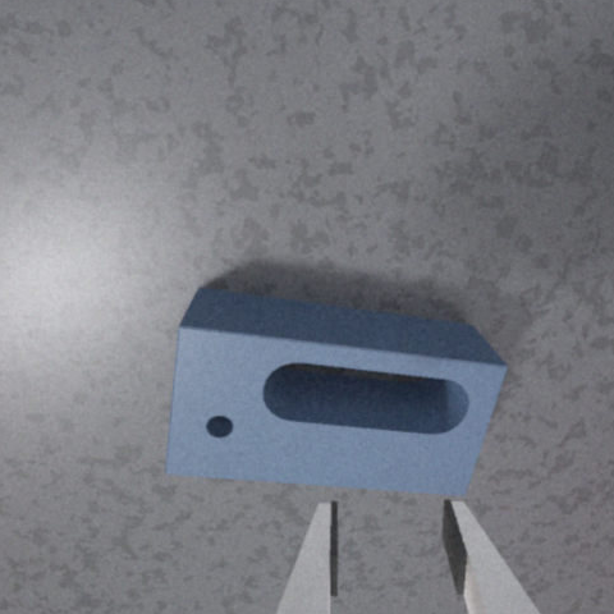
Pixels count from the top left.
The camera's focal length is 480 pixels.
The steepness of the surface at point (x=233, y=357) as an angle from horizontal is 0°.
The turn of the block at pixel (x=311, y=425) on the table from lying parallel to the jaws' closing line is 11°.
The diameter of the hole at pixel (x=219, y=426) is 8 mm.
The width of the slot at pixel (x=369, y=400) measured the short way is 20 mm.
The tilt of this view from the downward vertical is 23°.
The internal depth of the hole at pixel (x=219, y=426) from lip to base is 8 mm.
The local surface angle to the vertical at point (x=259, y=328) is 0°.
